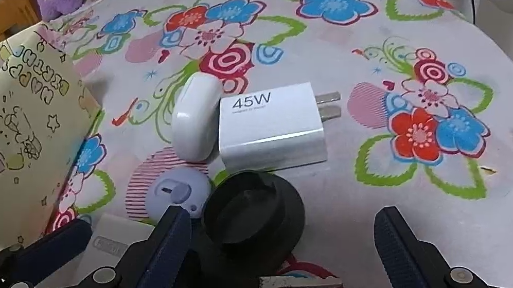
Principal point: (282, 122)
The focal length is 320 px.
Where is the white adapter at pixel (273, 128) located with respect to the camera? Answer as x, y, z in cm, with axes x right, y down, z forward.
-0.4, 0.0, 16.6
